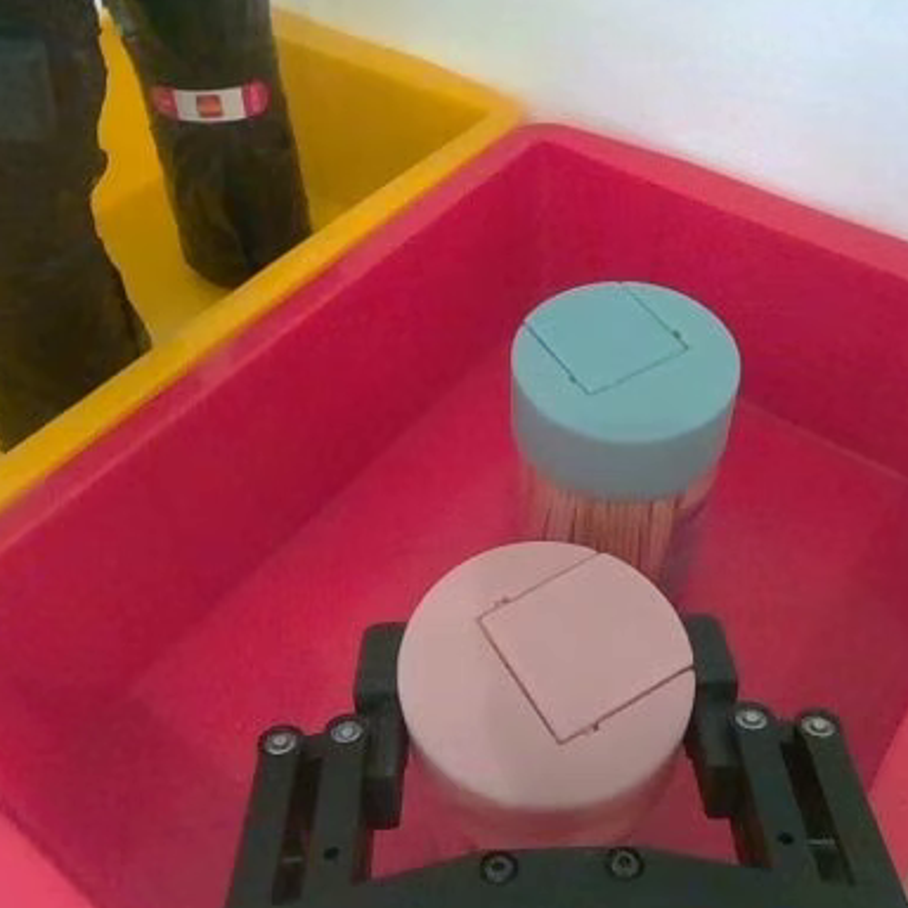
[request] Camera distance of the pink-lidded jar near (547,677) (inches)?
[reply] 5.7 inches.
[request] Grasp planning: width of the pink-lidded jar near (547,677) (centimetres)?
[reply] 4.7 centimetres.
